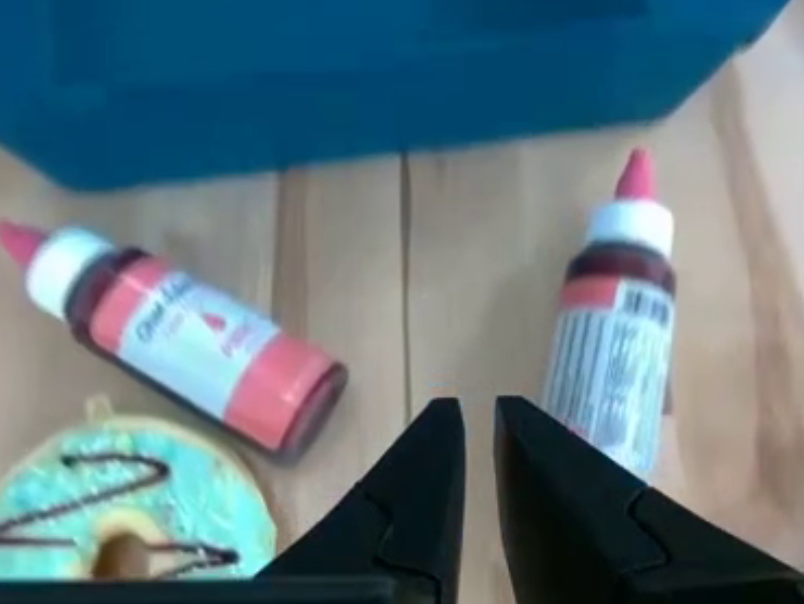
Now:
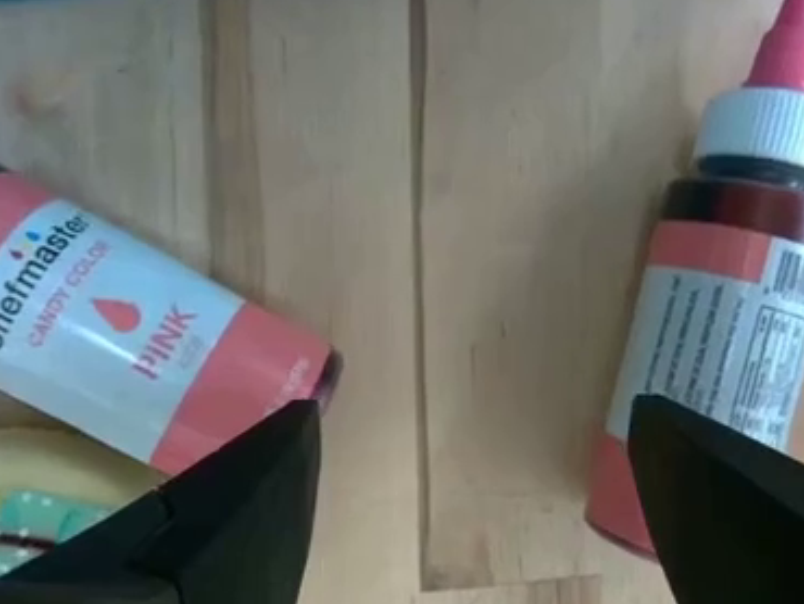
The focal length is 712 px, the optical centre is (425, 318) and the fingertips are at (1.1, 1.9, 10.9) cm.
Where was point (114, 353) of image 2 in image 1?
[209, 343]
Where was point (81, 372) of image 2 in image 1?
[190, 354]
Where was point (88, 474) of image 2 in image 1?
[186, 428]
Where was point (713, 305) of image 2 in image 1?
[586, 324]
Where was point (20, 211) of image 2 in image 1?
[162, 273]
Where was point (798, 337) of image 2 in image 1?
[647, 340]
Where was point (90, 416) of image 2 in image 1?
[192, 384]
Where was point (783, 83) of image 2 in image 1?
[631, 197]
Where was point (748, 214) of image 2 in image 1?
[608, 269]
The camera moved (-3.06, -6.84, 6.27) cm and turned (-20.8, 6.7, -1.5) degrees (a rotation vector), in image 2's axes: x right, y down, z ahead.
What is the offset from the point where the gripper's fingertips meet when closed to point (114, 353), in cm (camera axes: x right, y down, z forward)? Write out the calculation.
Match in image 1: (209, 343)
Lens distortion: small
Without the rotation = (209, 343) rotated by (20.8, -6.7, 1.5) degrees = (100, 63)
Shift in y = 63 - 353 = -290 px
Pixels from centre = 63 - 318 = -255 px
Depth = (focal length * move down - pixels from centre * move ahead) / shift = (712 * (-6.84) - (-255) * 6.27) / (-290) = (-4870.08 - (-1598.85)) / (-290) = -3271.23 / (-290) = 11.3 cm
Right of the camera = (x - centre x) * depth / focal length = (114 - 425) * 11.3 / 712 = -4.9 cm
Down from the camera = (y - centre y) * depth / focal length = (353 - 318) * 11.3 / 712 = 0.6 cm
Offset = (right, down, depth) - fingertips = (-4.9, 0.6, 11.3) - (1.1, 1.9, 10.9) = (-6.0, -1.3, 0.4) cm
Between the fingers? no
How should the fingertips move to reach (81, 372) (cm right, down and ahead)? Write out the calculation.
Match in image 1: (190, 354)
Lens distortion: small
Without the rotation = (190, 354) rotated by (20.8, -6.7, 1.5) degrees = (80, 75)
Shift in y = 75 - 372 = -297 px
Pixels from centre = 75 - 318 = -243 px
Depth = (focal length * move down - pixels from centre * move ahead) / shift = (712 * (-6.84) - (-243) * 6.27) / (-297) = (-4870.08 - (-1523.61)) / (-297) = -3346.47 / (-297) = 11.3 cm
Right of the camera = (x - centre x) * depth / focal length = (81 - 425) * 11.3 / 712 = -5.5 cm
Down from the camera = (y - centre y) * depth / focal length = (372 - 318) * 11.3 / 712 = 0.9 cm
Offset = (right, down, depth) - fingertips = (-5.5, 0.9, 11.3) - (1.1, 1.9, 10.9) = (-6.6, -1.0, 0.4) cm
Between the fingers? no
